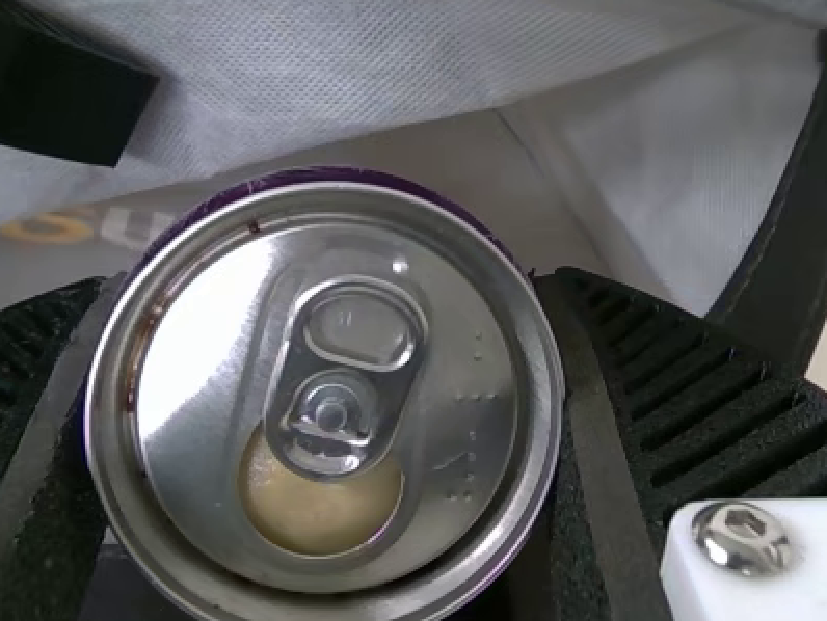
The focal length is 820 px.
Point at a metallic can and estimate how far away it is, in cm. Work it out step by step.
Location: (325, 381)
Opposite edges: (116, 305), (534, 514)
Span in pixels = sqrt((534 - 116)^2 + (514 - 305)^2) = 467 px
Real span ≈ 5.3 cm
Distance = focal length * real span / span in pixels = 820 * 5.3 / 467 = 9.3 cm
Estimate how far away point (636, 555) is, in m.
0.070
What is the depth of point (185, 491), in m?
0.092
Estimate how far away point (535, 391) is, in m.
0.094
